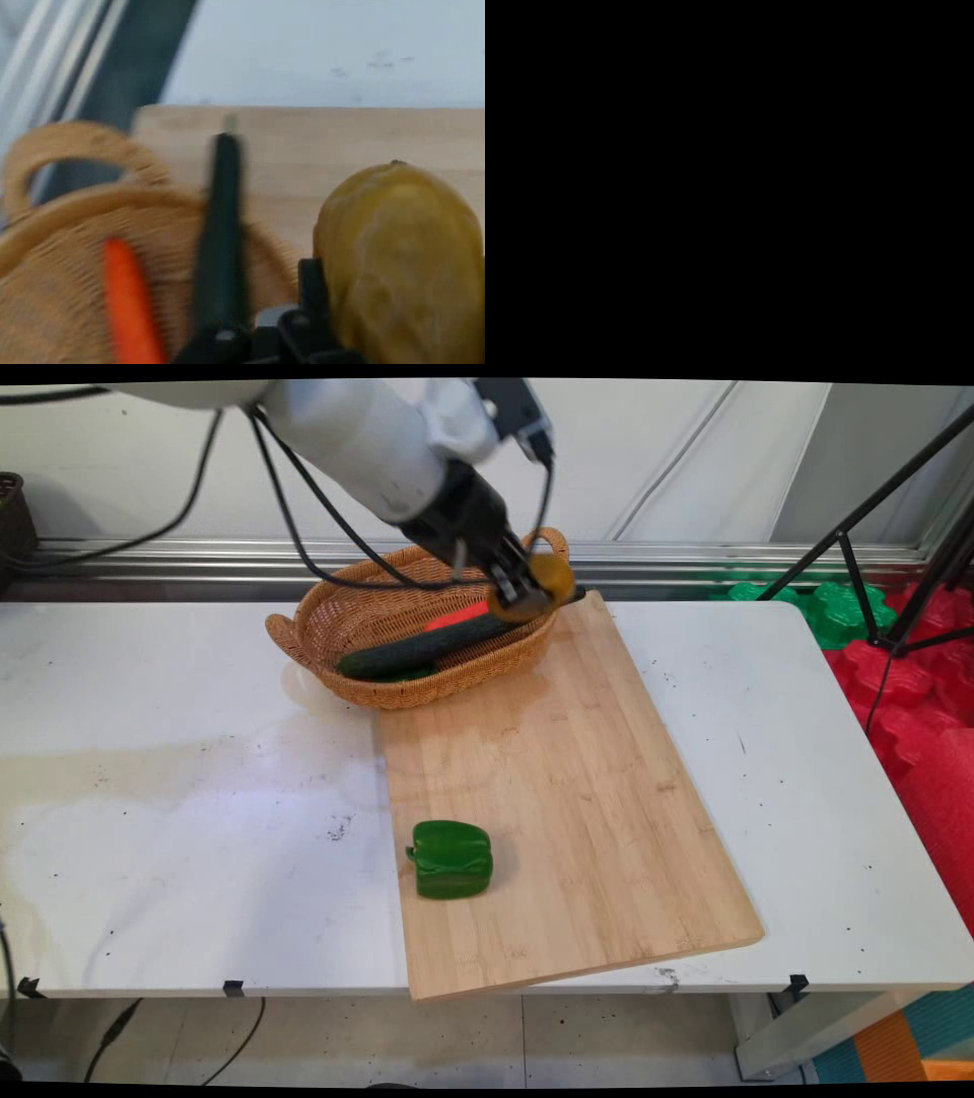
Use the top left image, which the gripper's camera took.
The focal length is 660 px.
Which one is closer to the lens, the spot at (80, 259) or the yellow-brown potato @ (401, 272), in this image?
the yellow-brown potato @ (401, 272)

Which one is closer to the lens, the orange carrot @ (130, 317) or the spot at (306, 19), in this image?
the orange carrot @ (130, 317)

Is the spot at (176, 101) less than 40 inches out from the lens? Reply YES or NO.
YES

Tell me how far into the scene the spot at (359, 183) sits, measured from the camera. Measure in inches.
6.9 inches

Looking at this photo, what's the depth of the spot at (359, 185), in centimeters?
17.3 centimeters

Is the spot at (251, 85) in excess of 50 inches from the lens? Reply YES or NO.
NO

